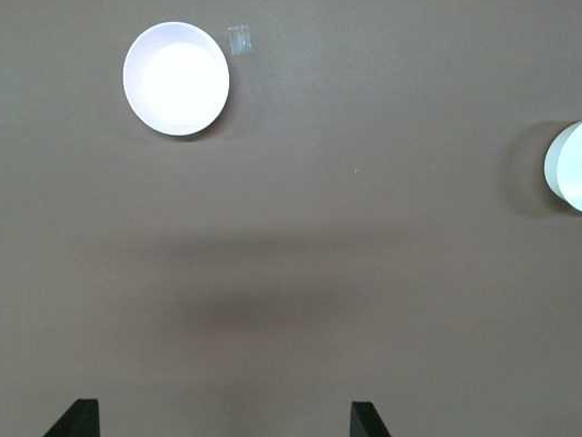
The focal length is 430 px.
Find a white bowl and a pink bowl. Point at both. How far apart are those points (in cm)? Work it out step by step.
White bowl: pixel (579, 164), depth ≈ 51.3 cm
Pink bowl: pixel (175, 76), depth ≈ 51.0 cm
Difference in the image plane ≈ 49.9 cm
Depth difference = 51.3 − 51.0 = 0.3 cm
Total distance = √(difference in the image plane² + depth difference²) = √(49.9² + 0.3²) = 49.9 cm
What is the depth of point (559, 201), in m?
0.533
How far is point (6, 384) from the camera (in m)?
0.626
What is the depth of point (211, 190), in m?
0.545
